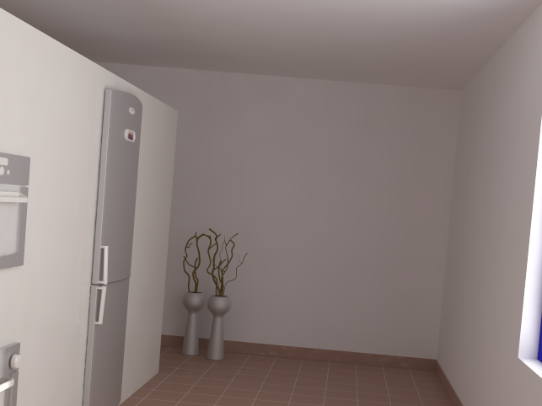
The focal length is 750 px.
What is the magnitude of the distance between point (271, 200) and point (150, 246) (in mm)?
1724

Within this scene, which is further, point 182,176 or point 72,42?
point 182,176

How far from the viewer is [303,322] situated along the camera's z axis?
6.67m

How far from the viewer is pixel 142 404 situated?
15.8 feet

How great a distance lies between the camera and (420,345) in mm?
6561

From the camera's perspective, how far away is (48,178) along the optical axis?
3438 mm

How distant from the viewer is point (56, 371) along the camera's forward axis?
12.1 feet

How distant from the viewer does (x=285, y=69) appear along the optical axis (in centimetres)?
636

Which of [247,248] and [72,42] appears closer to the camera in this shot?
[72,42]

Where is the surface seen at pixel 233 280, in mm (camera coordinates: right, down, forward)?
(-332, 704, 6744)

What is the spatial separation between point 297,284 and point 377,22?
112 inches

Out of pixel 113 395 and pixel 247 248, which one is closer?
pixel 113 395

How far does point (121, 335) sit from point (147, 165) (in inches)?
45.6

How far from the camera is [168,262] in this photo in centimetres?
681

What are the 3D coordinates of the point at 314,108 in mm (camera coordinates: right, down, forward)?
(392, -840, 6686)

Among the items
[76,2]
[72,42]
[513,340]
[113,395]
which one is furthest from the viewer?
[72,42]

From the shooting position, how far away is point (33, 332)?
3382 millimetres

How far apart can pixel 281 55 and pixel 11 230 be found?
317cm

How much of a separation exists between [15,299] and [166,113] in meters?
2.49

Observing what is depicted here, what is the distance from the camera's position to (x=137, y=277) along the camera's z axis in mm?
4989

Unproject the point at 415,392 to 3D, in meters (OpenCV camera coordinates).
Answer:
(1.11, 1.47, 5.64)

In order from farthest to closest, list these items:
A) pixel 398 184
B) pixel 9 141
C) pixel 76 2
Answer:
pixel 398 184 > pixel 76 2 > pixel 9 141

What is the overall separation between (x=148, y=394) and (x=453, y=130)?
3.45 m
